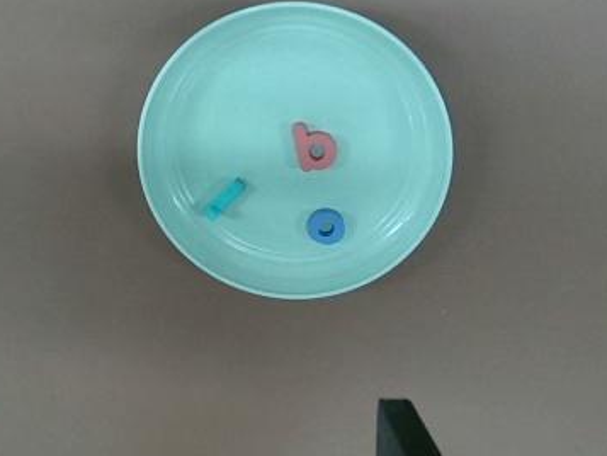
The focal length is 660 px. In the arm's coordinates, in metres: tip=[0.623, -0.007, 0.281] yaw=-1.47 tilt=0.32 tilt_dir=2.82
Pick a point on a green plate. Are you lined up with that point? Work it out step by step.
Green plate: at (276, 67)
Going straight down, the gripper lands at: (268, 97)
Gap right in the image ≈ 0.005 m
Gap up in the image ≈ 0.020 m
Image right, in the arm's axes = (cos(yaw), sin(yaw)) = (cos(-1.47), sin(-1.47)) = (0.101, -0.995)
Image up, in the arm's axes = (-sin(yaw), cos(yaw)) = (0.995, 0.101)
Move = gap right × image right + gap up × image up = 0.005 × (0.101, -0.995) + 0.020 × (0.995, 0.101) = (0.020, -0.003) m
Target = tip + move = (0.623, -0.007) + (0.020, -0.003) = (0.643, -0.010) m
Distance to move = √(0.020² + (-0.003)²) = 0.02022 m
Lined up (within 0.02 m)? 0.02022 ≥ 0.02, so no
